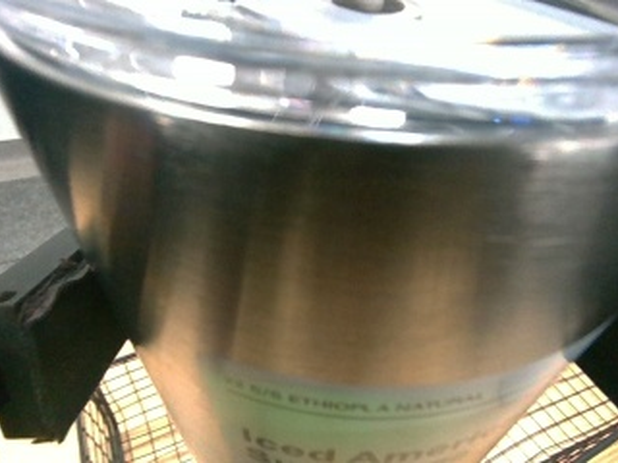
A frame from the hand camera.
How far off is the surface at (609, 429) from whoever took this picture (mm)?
around 301 millimeters
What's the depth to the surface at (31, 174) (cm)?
around 143.2 centimeters
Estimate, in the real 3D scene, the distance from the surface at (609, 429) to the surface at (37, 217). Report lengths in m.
around 1.455 meters
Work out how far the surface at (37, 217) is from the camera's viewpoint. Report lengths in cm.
around 128.5 centimeters
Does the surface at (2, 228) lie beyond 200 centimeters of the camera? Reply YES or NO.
NO
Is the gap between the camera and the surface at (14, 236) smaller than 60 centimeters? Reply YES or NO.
NO
